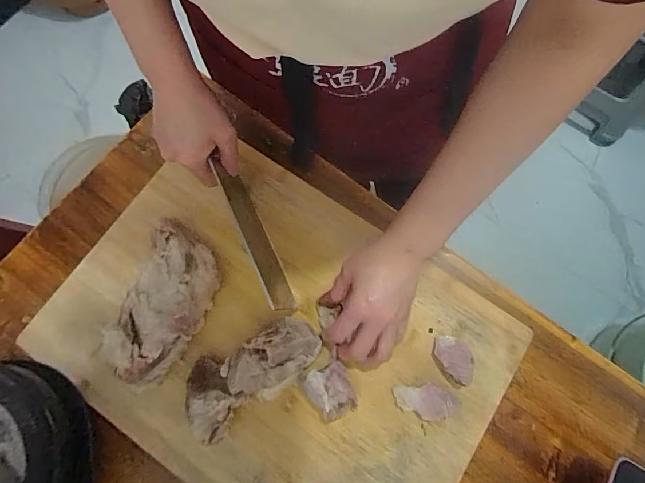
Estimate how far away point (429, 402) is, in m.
0.41
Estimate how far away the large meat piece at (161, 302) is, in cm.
41.6
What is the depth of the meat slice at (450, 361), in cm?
42.4
